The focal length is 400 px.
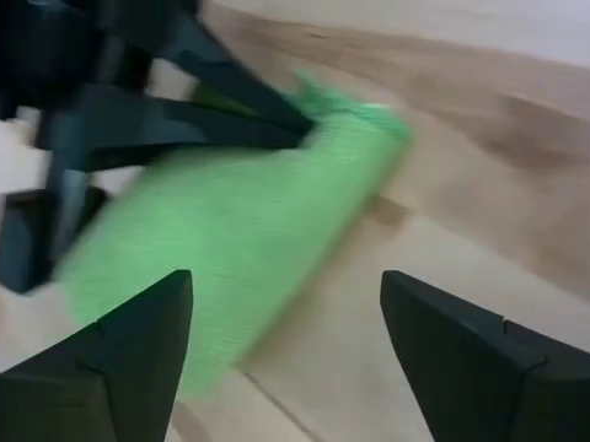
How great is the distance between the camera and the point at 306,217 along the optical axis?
13.1 centimetres

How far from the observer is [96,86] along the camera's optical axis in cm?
12.0

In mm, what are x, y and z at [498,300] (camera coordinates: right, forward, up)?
(59, 123, -23)

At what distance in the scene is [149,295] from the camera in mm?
86

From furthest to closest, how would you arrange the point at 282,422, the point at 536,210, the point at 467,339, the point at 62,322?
the point at 62,322 → the point at 282,422 → the point at 536,210 → the point at 467,339

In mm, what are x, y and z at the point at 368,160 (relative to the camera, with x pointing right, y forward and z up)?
(23, 133, 20)

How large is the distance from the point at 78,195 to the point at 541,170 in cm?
15.8

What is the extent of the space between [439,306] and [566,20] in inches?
3.87

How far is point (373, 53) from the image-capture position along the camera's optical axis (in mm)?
148

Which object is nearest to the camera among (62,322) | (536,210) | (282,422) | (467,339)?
(467,339)

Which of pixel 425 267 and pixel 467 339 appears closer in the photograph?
pixel 467 339

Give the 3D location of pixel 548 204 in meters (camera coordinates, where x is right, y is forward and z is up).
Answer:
(0.072, 0.120, 0.005)

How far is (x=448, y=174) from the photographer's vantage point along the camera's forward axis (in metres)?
0.132

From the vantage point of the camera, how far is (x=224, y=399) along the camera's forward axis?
162mm

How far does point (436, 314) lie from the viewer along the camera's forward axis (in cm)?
8.1

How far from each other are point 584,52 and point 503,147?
1.27 inches

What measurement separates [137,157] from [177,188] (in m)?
0.030

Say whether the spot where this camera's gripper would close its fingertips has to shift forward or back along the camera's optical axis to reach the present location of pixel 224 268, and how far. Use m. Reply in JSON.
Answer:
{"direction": "forward", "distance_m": 0.020}

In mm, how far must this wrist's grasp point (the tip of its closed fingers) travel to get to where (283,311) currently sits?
48

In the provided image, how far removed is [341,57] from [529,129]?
0.070m

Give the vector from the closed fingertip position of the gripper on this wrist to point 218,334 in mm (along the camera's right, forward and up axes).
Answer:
(-26, 22, -19)

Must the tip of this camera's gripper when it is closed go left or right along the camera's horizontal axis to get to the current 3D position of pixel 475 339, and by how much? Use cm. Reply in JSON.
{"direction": "right", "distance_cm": 3.0}

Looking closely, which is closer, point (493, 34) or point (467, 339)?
point (467, 339)

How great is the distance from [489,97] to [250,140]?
7.6 centimetres

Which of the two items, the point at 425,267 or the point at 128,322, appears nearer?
the point at 128,322

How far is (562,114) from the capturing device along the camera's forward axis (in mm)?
120

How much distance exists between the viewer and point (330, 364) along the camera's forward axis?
0.472ft
